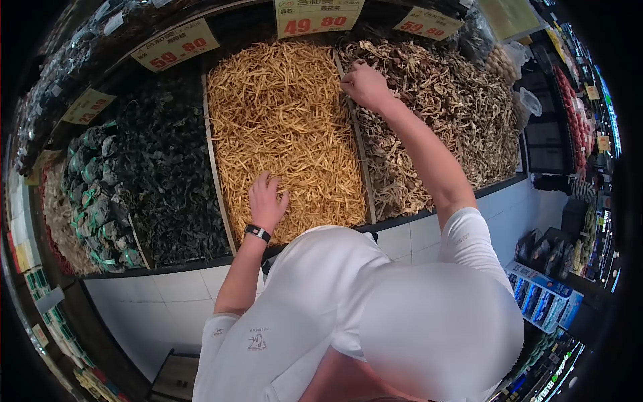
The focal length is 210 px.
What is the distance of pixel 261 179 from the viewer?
51.6cm

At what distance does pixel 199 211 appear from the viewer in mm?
546

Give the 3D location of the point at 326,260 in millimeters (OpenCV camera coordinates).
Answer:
(23, 93, 345)

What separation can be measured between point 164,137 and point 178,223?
285mm

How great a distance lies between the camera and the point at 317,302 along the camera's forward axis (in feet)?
0.849

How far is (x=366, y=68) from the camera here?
0.370 meters

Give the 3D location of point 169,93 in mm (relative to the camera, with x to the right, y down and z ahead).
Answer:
(-410, -320, 414)

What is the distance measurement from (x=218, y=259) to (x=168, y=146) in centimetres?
37.6

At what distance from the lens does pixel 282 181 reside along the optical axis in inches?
21.53

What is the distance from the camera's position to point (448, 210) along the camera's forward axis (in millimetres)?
303

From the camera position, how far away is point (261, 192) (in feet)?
1.685

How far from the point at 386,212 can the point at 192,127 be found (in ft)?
2.169

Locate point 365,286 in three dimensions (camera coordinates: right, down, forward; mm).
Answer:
(72, 110, 261)

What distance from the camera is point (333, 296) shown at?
10.39 inches

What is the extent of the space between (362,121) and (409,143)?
9.41 inches

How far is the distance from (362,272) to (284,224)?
33.6cm

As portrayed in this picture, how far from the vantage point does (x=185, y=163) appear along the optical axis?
47.3 cm

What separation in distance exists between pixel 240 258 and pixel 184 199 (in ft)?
0.816
